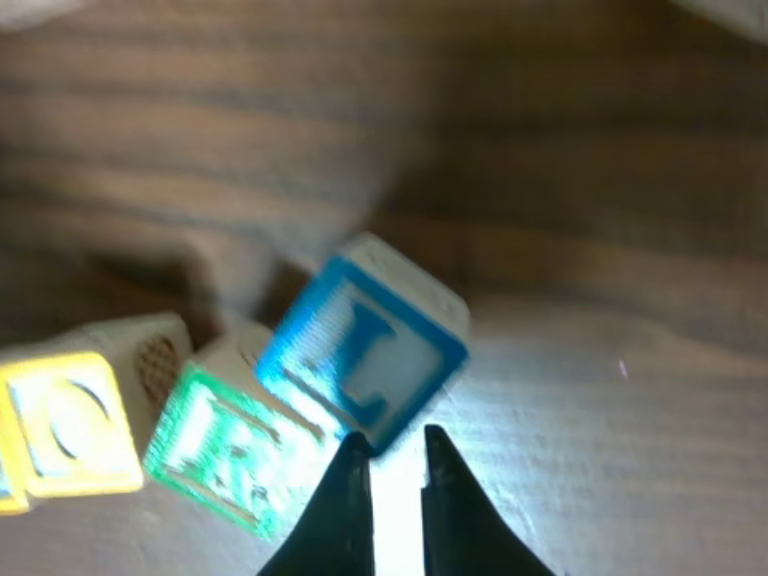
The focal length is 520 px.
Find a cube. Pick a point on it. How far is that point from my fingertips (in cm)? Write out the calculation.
Where the fingertips would meet: pixel (379, 476), depth ≈ 9.5 cm
Cube: pixel (237, 450), depth ≈ 10.2 cm
Ahead = object depth − fingertip depth = 10.2 − 9.5 = 0.7 cm
Right of the fingertips ≈ -2.8 cm
Down from the fingertips ≈ -0.2 cm
Distance = √(ahead² + right² + down²) = √(0.7² + (-2.8)² + (-0.2)²) = 2.9 cm
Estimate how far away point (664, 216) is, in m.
0.109
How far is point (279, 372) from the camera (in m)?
0.096
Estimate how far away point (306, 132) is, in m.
0.117
